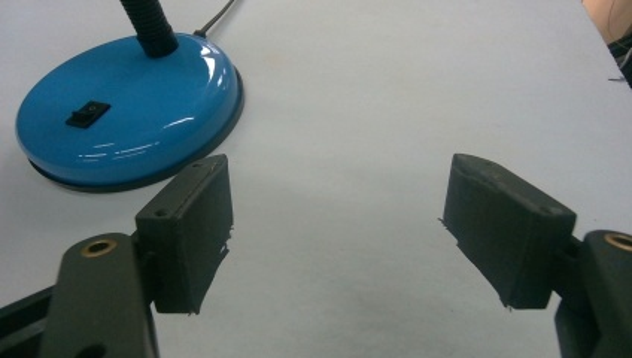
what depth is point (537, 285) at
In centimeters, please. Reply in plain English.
Roughly 7.3 centimetres.
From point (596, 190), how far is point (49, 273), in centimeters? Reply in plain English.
It's about 27.6 centimetres.
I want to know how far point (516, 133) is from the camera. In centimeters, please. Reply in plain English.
Estimated at 19.6 centimetres.
